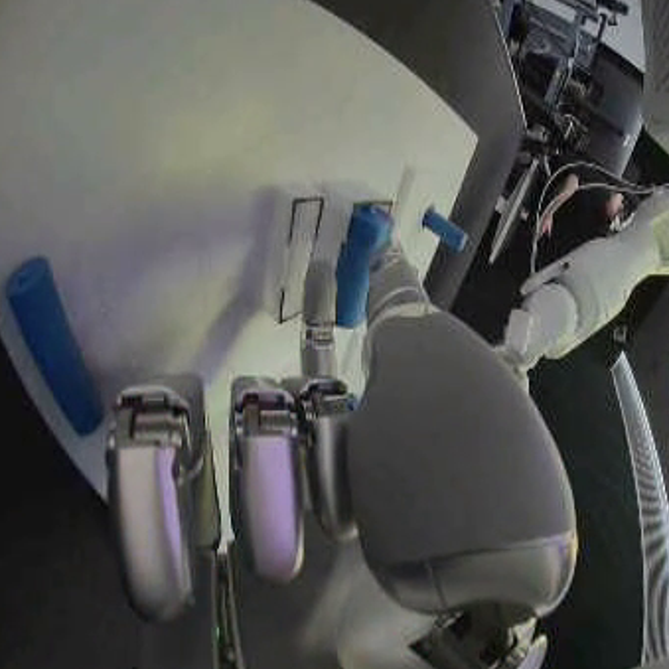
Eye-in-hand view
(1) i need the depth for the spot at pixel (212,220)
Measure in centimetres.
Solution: 9.6
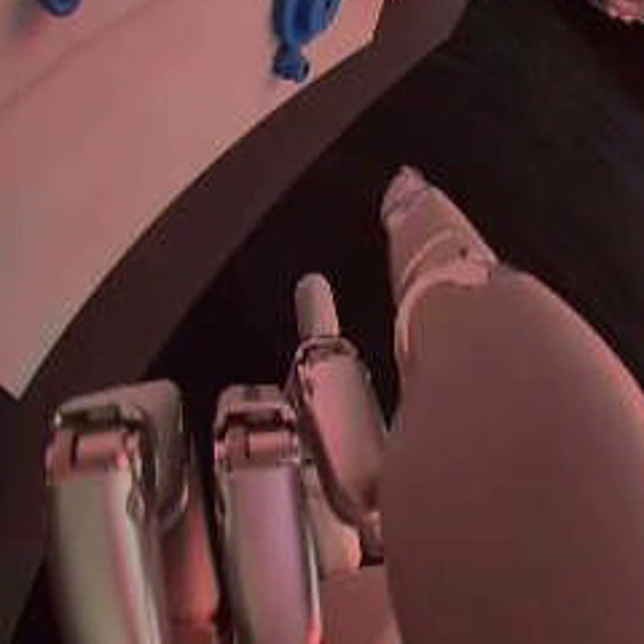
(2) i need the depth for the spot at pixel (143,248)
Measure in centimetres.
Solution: 23.7
